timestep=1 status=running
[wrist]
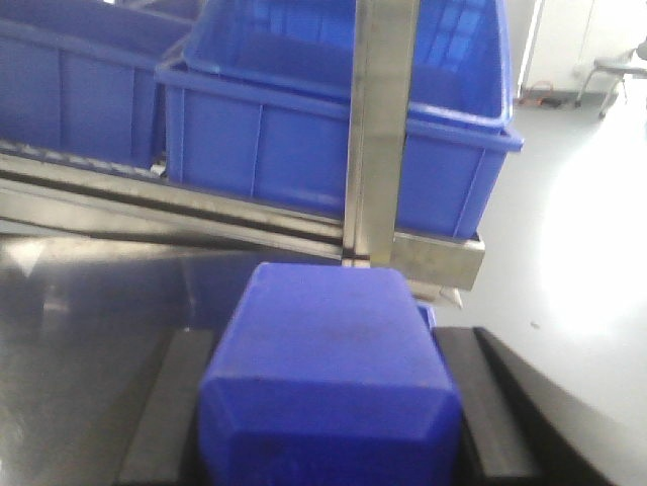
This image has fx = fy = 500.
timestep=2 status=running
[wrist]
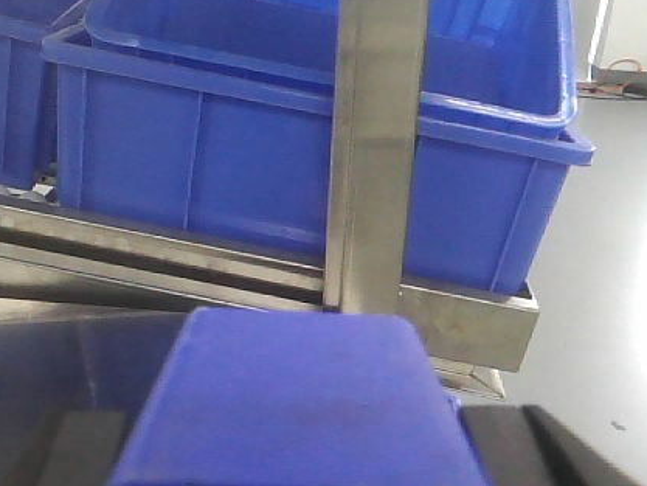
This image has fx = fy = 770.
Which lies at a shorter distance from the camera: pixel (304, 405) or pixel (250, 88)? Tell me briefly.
It looks like pixel (304, 405) is nearer.

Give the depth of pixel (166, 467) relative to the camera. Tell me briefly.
About 0.079 metres.

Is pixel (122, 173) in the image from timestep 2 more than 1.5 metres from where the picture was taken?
No.

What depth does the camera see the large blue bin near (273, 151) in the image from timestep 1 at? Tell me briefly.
Approximately 0.647 metres.

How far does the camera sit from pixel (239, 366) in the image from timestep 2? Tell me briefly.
That's 0.104 metres.

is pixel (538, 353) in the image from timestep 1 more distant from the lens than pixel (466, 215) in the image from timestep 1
Yes.

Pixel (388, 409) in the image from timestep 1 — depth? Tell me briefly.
The depth is 0.075 metres.

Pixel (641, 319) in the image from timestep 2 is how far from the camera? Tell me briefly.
Around 2.088 metres.

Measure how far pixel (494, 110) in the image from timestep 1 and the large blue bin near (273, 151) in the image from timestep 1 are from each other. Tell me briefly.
Roughly 0.290 metres in a straight line.

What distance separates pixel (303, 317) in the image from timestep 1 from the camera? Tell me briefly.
Pixel (303, 317) in the image from timestep 1 sits about 0.100 metres away.

